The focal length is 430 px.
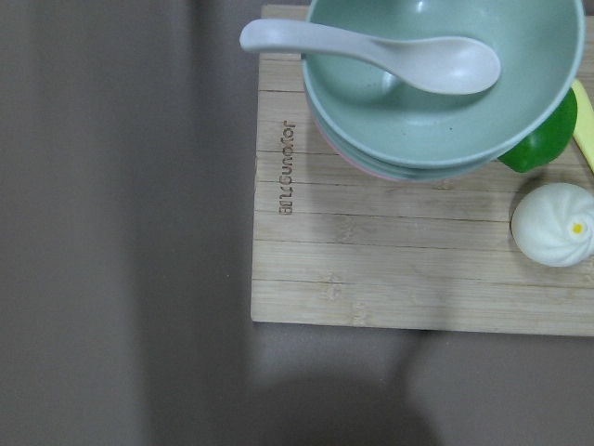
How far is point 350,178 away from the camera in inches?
12.75

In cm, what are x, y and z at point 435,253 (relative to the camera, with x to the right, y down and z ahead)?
(10.5, 2.4, 32.9)

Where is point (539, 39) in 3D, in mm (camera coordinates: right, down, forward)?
(128, -96, 226)

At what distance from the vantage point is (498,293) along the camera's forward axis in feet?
1.09

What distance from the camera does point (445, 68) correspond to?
249mm

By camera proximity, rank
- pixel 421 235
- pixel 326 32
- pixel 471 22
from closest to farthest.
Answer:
pixel 326 32 < pixel 471 22 < pixel 421 235

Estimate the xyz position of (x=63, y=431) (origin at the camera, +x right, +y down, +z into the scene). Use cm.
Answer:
(-19.7, 17.6, 35.9)

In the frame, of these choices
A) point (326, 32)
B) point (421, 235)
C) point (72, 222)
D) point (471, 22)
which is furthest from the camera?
point (72, 222)

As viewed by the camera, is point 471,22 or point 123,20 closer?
point 471,22

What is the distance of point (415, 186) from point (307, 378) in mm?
176

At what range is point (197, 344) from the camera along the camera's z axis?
0.35 meters

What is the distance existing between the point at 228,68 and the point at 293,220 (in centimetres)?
13.1

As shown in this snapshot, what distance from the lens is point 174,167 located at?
1.128 ft

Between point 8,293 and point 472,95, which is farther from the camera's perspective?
point 8,293

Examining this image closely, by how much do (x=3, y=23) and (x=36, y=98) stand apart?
65 mm

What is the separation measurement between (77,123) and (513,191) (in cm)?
34.5

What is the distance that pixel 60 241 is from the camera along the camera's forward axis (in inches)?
13.78

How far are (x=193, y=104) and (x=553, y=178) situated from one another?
282mm

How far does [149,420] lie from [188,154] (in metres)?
0.22

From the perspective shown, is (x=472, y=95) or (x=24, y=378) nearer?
(x=472, y=95)

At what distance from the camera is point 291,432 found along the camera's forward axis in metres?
0.35

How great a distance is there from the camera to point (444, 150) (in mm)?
246

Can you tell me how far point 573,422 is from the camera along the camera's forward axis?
0.35 metres
